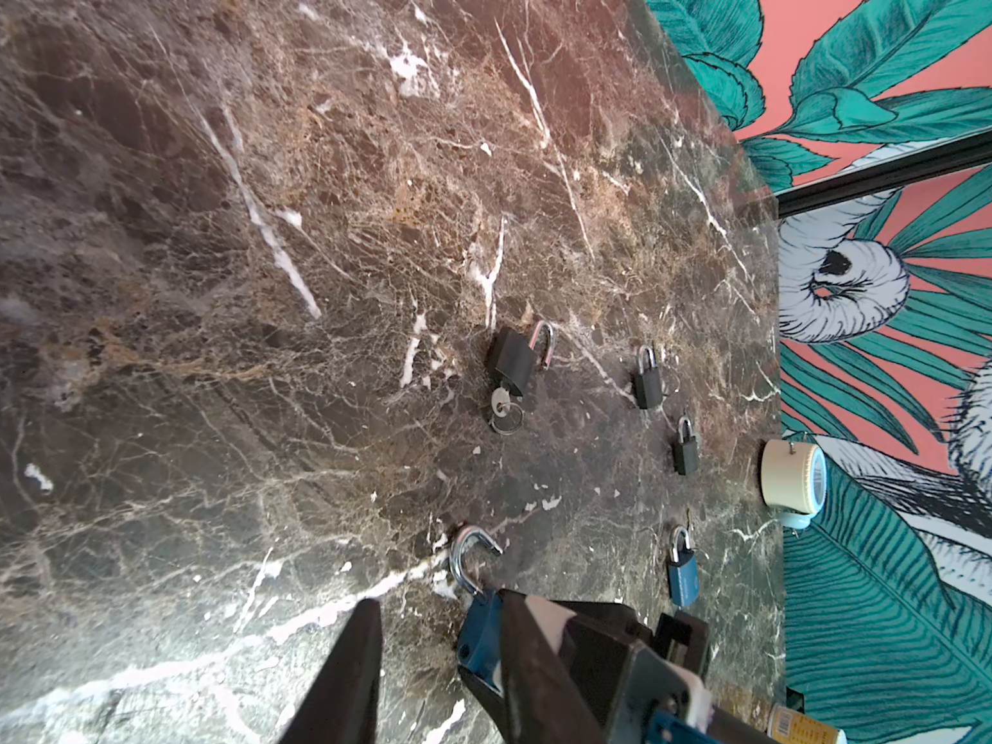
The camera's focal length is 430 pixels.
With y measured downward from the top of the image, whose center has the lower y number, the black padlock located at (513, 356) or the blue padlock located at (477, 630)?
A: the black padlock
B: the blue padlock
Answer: A
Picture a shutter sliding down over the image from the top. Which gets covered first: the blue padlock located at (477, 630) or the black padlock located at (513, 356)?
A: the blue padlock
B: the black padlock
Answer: B
